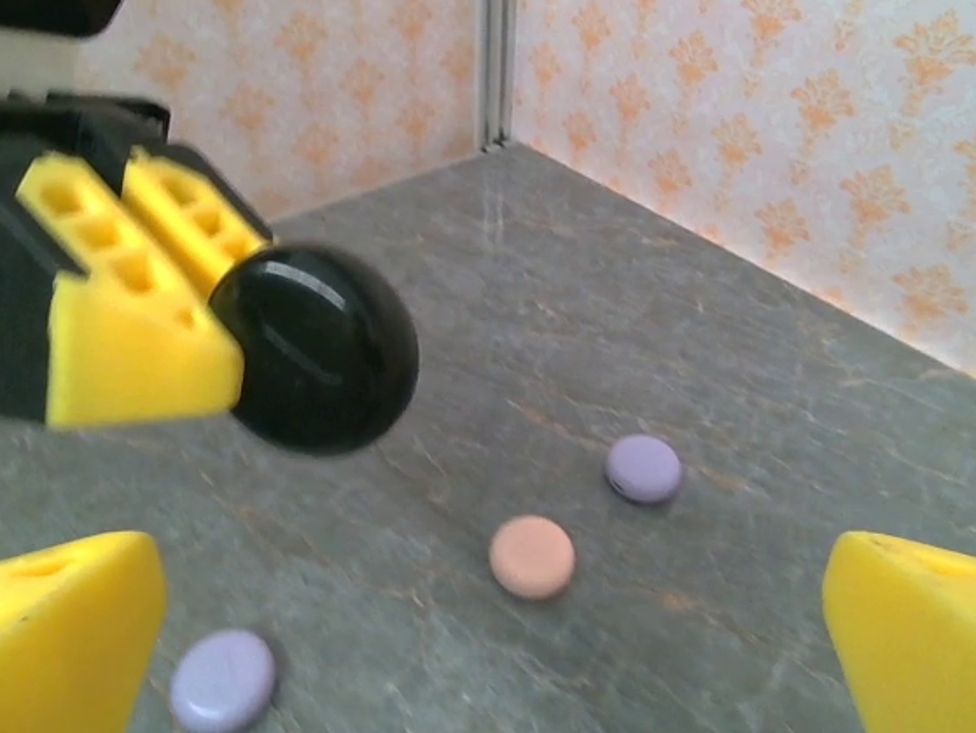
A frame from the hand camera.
Operator: For a two-finger grasp, how wide is the black earbud? Measure in centimetres.
Robot: around 3.6cm
